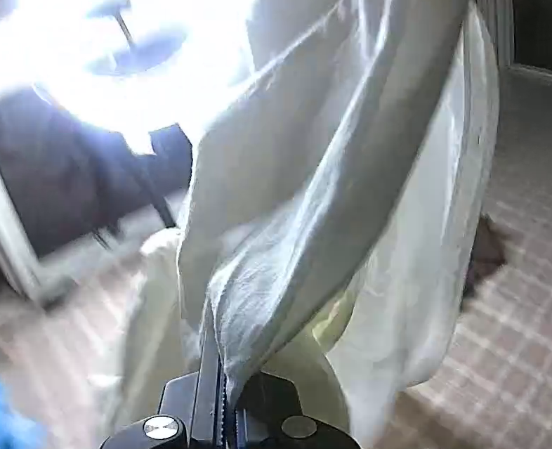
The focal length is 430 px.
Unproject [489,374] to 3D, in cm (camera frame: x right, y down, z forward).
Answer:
(24.2, 16.4, 42.1)

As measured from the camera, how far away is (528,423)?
357 mm

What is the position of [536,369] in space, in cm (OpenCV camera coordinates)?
(30.0, 16.2, 40.8)

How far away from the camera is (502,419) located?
37.0 centimetres

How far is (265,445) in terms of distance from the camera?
0.08m

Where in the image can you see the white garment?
[343,66]

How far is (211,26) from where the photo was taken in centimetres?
51.3

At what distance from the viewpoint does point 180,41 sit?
0.55 metres

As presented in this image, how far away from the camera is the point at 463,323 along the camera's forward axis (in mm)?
485

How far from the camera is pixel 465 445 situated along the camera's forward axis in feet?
1.17

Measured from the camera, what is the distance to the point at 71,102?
1.605 feet
